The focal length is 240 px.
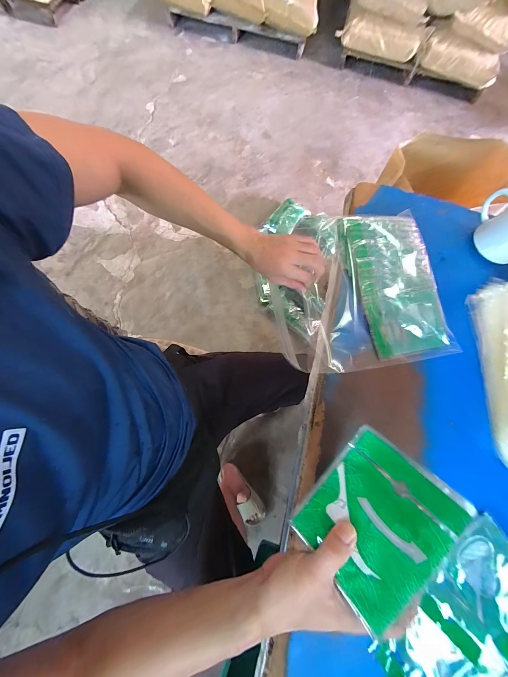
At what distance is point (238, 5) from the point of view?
1.511 m

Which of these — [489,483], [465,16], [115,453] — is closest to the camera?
[115,453]

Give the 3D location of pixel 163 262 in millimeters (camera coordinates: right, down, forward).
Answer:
(-483, -406, 1290)

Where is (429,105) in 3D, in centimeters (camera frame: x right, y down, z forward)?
(115.5, -153.7, 159.7)

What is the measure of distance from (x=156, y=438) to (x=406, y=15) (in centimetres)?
247.0

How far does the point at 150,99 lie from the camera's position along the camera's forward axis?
160.1 centimetres

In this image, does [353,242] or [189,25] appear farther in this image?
[189,25]

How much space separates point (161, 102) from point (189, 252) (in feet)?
3.932

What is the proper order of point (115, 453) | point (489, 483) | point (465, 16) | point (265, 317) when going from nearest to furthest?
point (115, 453), point (489, 483), point (265, 317), point (465, 16)

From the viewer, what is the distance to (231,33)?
1.653 meters

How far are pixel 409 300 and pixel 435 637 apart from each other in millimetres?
485

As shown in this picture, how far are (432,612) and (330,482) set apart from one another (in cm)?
27.8

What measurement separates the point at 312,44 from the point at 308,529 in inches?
100.71

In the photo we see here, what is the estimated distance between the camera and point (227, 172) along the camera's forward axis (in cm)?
142.6

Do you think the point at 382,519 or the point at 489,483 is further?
the point at 489,483

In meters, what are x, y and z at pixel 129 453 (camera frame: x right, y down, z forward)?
(-0.167, 0.155, 0.326)

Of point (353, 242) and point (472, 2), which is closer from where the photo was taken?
point (353, 242)

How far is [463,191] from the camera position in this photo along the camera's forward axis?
757 mm

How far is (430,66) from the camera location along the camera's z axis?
1.560m

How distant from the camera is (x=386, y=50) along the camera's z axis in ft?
5.045

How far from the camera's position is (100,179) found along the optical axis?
0.295 meters

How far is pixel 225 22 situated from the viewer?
161.7 cm

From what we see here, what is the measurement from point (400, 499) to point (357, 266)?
0.370 meters
